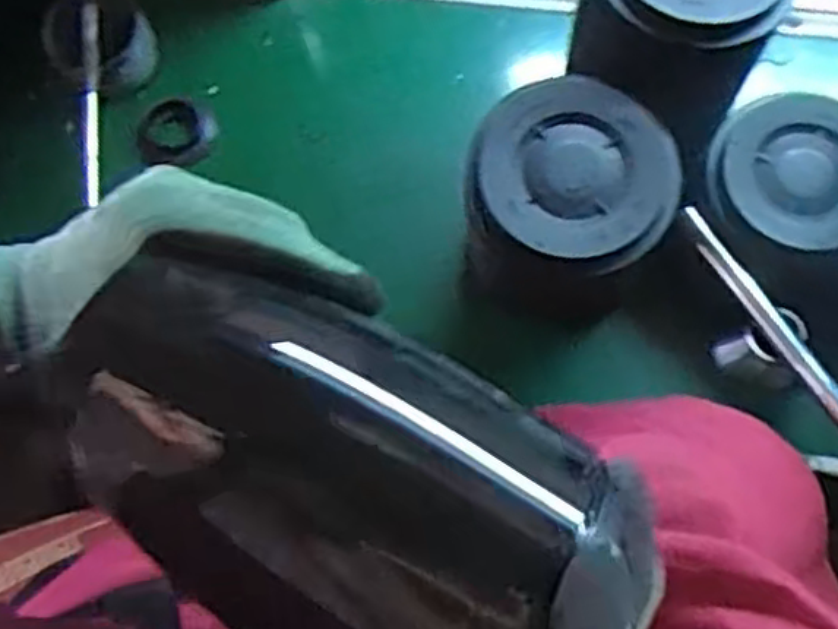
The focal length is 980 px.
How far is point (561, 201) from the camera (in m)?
0.574
